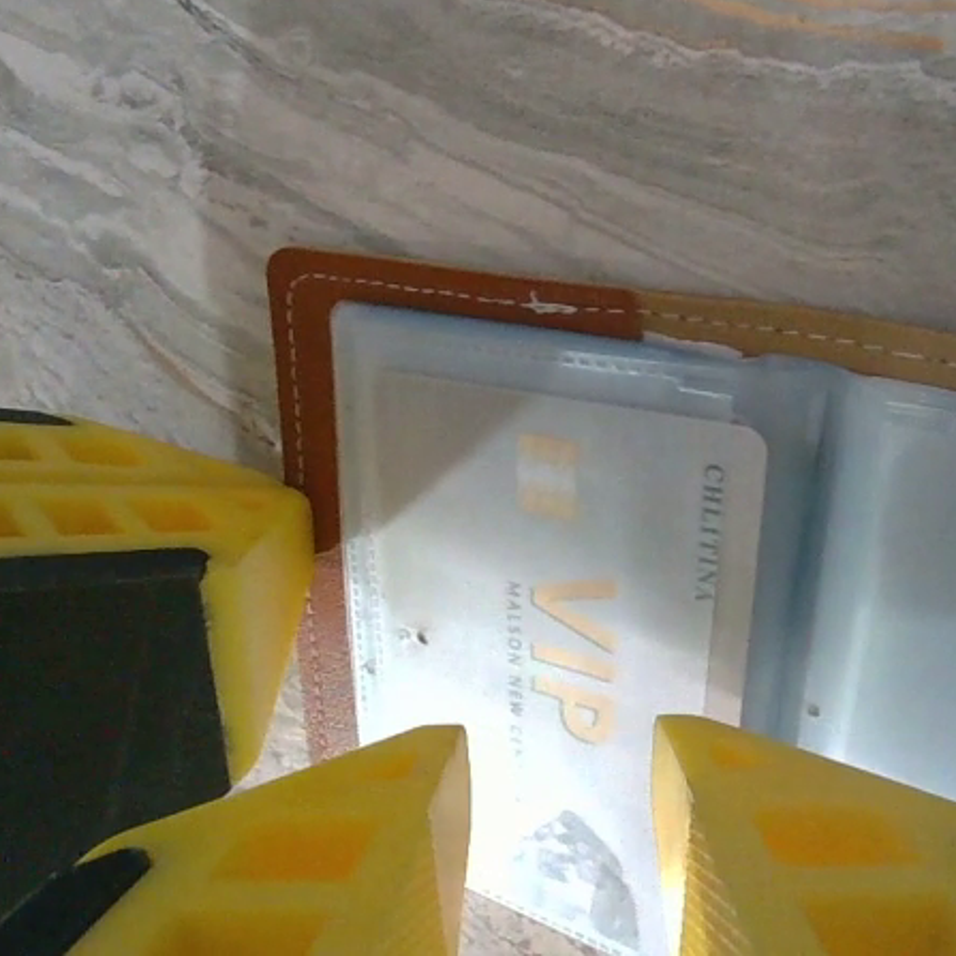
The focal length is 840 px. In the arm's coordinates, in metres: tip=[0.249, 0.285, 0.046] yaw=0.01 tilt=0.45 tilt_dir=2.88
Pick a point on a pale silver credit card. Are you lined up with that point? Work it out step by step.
Pale silver credit card: pixel (593, 572)
Going straight down, the gripper lands at: (625, 666)
Error right in the picture ≈ -0.004 m
Error up in the picture ≈ 0.014 m
Picture right, in the arm's axes = (cos(yaw), sin(yaw)) = (cos(0.01), sin(0.01)) = (1.000, 0.010)
Picture up, in the arm's axes = (-sin(yaw), cos(yaw)) = (-0.010, 1.000)
Move = error right × picture right + error up × picture up = -0.004 × (1.000, 0.010) + 0.014 × (-0.010, 1.000) = (-0.004, 0.014) m
New position = tip + move = (0.249, 0.285) + (-0.004, 0.014) = (0.245, 0.299) m
Distance to move = √((-0.004)² + 0.014²) = 0.015 m
Lined up (within 0.02 m)? 0.015 < 0.02, so yes
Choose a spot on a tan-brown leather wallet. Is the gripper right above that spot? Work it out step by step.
Tan-brown leather wallet: pixel (304, 390)
Going straight down, the gripper lands at: (625, 666)
Error right in the picture ≈ -0.053 m
Error up in the picture ≈ 0.033 m
Picture right, in the arm's axes = (cos(yaw), sin(yaw)) = (cos(0.01), sin(0.01)) = (1.000, 0.010)
Picture up, in the arm's axes = (-sin(yaw), cos(yaw)) = (-0.010, 1.000)
Move = error right × picture right + error up × picture up = -0.053 × (1.000, 0.010) + 0.033 × (-0.010, 1.000) = (-0.053, 0.032) m
New position = tip + move = (0.249, 0.285) + (-0.053, 0.032) = (0.196, 0.317) m
Distance to move = √((-0.053)² + 0.032²) = 0.062 m
Lined up (within 0.02 m)? 0.062 ≥ 0.02, so no
